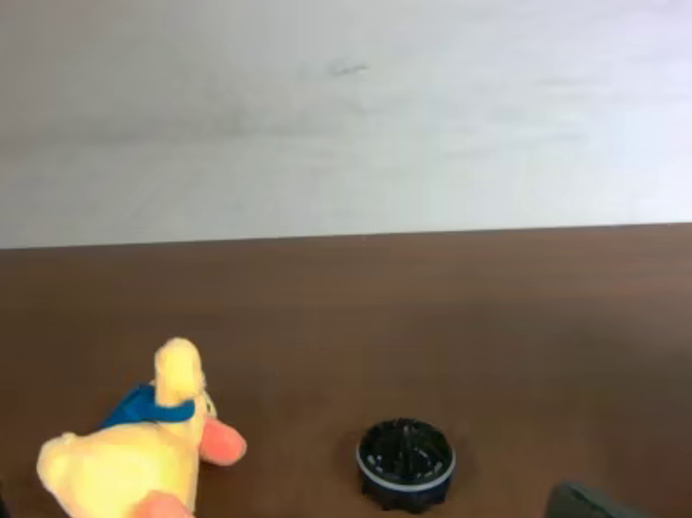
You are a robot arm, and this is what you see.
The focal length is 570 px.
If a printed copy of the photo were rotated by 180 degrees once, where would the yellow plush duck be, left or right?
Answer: Right.
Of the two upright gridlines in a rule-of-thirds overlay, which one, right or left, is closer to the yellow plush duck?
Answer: Left.
